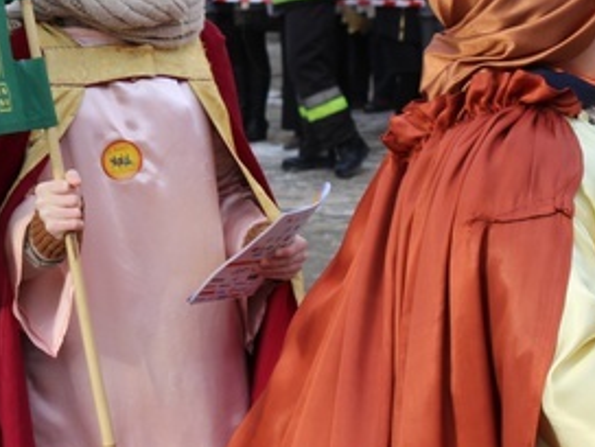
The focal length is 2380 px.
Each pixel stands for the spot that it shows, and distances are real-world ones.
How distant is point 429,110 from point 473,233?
0.24 m

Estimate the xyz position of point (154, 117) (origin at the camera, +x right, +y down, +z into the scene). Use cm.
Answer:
(-25, -18, 409)

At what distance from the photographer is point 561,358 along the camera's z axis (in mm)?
2941

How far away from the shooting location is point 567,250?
299 centimetres

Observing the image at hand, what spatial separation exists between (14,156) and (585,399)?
144cm

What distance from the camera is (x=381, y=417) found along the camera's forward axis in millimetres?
3048

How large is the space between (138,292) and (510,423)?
1229 millimetres

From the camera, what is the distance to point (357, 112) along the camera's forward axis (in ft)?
46.5

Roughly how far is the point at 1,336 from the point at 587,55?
1.27 m

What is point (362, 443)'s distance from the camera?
3.06 meters

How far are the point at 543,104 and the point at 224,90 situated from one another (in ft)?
3.95

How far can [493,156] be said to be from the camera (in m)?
3.06

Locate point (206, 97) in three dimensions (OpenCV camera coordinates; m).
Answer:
(-0.16, -0.22, 4.15)

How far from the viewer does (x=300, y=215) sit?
375cm

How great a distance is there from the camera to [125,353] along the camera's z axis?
4.08 metres

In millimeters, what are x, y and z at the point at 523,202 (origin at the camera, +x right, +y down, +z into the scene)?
(286, -26, 3023)

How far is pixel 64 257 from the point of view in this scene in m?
3.93

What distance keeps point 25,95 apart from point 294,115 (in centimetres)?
945
